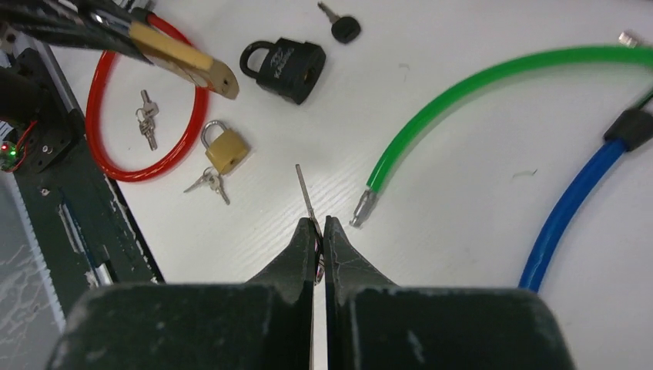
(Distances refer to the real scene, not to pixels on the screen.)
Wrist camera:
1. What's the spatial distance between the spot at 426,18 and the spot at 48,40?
294 millimeters
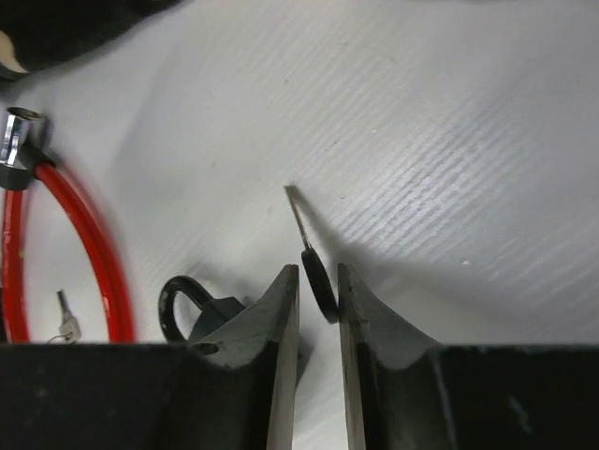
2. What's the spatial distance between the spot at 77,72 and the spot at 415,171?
253 millimeters
